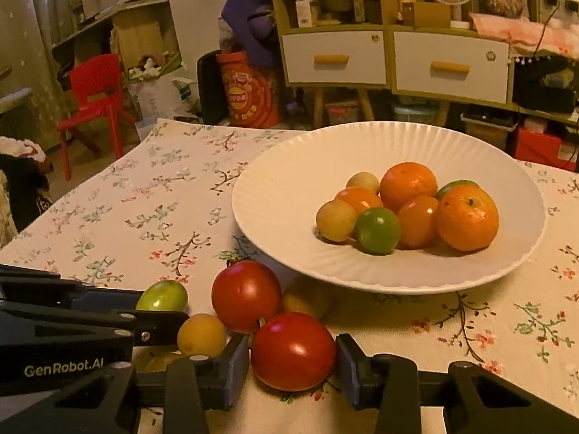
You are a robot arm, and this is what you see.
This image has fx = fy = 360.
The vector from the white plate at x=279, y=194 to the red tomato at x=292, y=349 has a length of 14.2 cm.
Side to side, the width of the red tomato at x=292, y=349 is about 3.3 cm.
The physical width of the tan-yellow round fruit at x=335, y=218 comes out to 2.3 cm.
